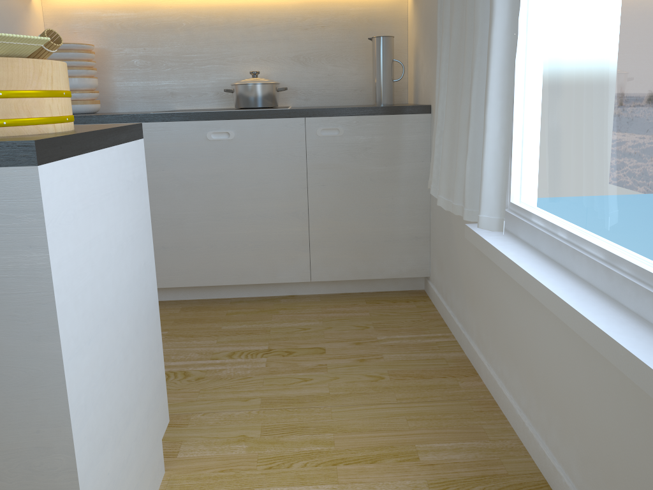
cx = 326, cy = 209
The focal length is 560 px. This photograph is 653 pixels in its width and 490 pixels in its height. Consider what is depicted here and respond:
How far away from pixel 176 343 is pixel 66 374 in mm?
1467

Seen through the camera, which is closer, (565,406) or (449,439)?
(565,406)

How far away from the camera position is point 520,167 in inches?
72.7

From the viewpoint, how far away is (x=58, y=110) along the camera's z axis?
1.10 meters

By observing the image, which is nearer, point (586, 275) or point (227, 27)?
point (586, 275)

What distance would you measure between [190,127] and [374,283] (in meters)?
1.20

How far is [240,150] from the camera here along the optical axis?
2676 mm

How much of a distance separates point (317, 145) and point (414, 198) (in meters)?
0.54

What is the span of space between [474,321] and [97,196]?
4.83 feet

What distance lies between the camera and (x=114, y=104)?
3.18 meters

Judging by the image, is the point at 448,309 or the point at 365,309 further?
the point at 365,309

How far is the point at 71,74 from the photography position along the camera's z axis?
2.88m

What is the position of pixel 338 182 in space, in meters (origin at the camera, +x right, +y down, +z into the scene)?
(0.06, -0.13, 2.73)

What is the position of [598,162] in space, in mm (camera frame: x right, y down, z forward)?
(653, -113, 1355)

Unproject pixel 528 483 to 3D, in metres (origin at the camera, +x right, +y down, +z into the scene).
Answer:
(0.53, 0.71, 1.47)

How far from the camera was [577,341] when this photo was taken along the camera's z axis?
4.26 feet

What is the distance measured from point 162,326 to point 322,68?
5.37 ft

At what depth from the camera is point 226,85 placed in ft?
10.5

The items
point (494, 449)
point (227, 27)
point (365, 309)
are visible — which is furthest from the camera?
point (227, 27)

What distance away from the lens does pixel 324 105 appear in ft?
10.6

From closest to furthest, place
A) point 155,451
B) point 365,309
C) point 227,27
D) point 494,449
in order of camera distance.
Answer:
point 155,451
point 494,449
point 365,309
point 227,27

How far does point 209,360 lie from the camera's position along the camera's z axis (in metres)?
2.22

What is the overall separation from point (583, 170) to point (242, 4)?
226 centimetres
